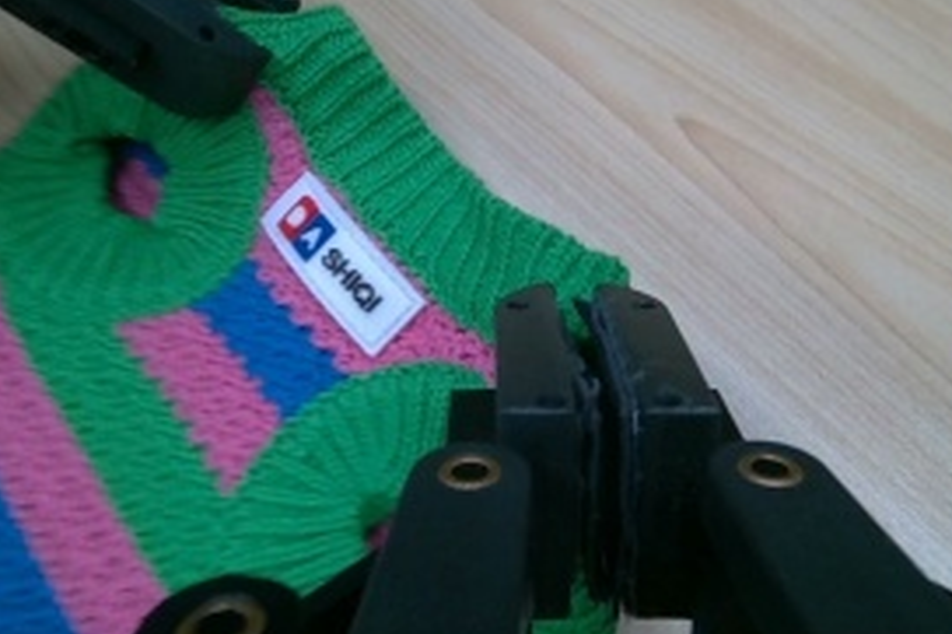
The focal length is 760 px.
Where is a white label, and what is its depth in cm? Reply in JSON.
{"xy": [358, 285], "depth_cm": 13.2}
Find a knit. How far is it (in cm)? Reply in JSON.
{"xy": [96, 425], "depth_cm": 12.4}
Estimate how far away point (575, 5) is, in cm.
19.9
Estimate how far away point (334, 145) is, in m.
0.156
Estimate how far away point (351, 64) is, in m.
0.158
